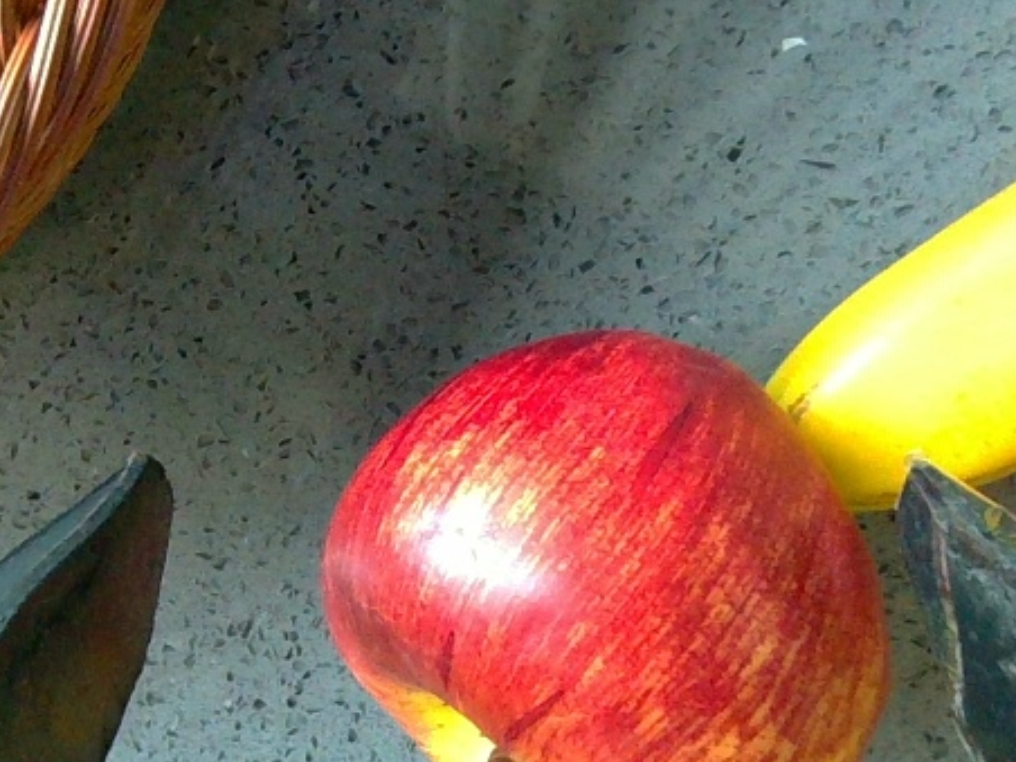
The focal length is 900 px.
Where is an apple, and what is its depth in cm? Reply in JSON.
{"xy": [603, 581], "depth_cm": 9.4}
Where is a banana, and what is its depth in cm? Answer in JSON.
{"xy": [1008, 338], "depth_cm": 13.2}
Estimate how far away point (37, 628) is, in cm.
7.2
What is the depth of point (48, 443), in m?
0.174
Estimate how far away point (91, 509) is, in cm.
8.6
